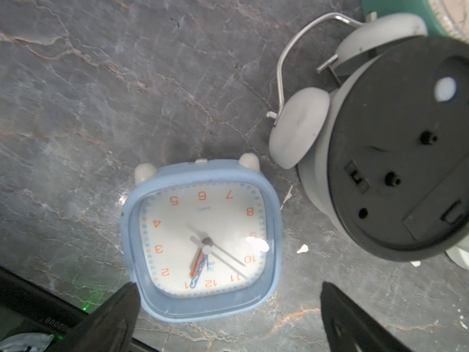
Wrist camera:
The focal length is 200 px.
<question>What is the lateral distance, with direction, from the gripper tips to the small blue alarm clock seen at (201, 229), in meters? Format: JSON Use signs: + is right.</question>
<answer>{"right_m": -0.017}</answer>
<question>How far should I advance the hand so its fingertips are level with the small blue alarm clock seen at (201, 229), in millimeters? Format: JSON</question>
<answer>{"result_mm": 27}</answer>
